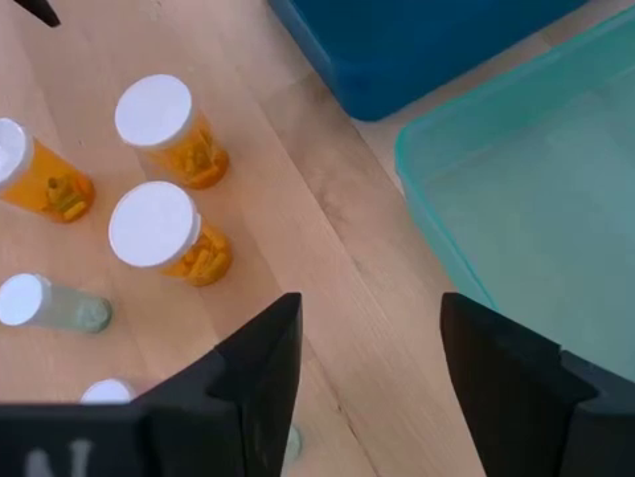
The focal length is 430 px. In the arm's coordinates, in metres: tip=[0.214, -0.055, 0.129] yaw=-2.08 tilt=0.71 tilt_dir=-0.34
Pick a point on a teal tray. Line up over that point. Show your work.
Teal tray: pixel (574, 171)
Where the gripper would land: (383, 354)
Error right in the picture ~ 0.116 m
Error up in the picture ~ 0.102 m
Picture right, in the arm's axes = (cos(yaw), sin(yaw)) = (cos(-2.08), sin(-2.08)) = (-0.487, -0.873)
Picture up, in the arm's axes = (-sin(yaw), cos(yaw)) = (0.873, -0.487)
Move = error right * picture right + error up * picture up = 0.116 * (-0.487, -0.873) + 0.102 * (0.873, -0.487) = (0.033, -0.151) m
Goal = tip + move = (0.214, -0.055) + (0.033, -0.151) = (0.247, -0.206) m
Distance to move = sqrt(0.033**2 + (-0.151)**2) = 0.155 m
Already lined up (within 0.02 m)? 0.155 >= 0.02, so no
